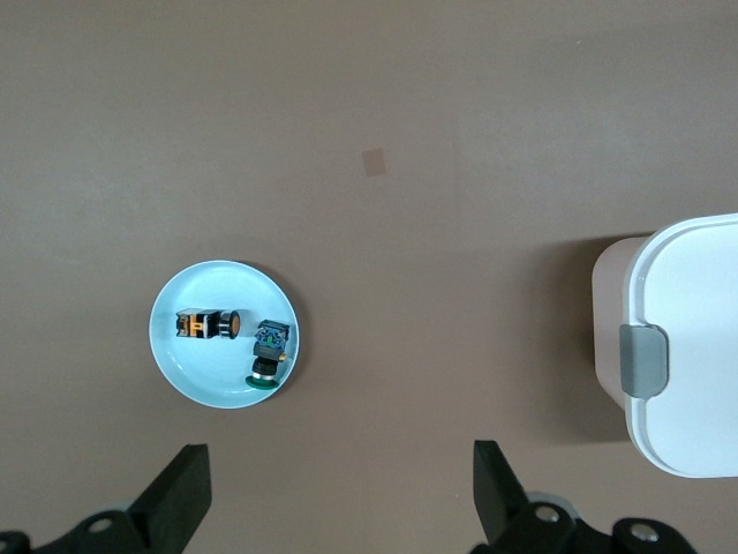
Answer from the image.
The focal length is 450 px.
[INFO] pixel (x=611, y=135) depth (from camera): 0.510 metres.
[INFO] pixel (x=314, y=189) depth estimate: 0.533 metres.
[INFO] estimated 3D distance, pixel (x=62, y=366) to pixel (x=173, y=51): 0.419 metres.
[INFO] pixel (x=480, y=331) z-depth: 0.546 metres.
[INFO] pixel (x=173, y=51) distance from lens: 0.518 metres.
[INFO] direct distance pixel (x=314, y=189)–pixel (x=480, y=331): 0.264 metres.
[INFO] pixel (x=277, y=75) observed depth: 0.517 metres.
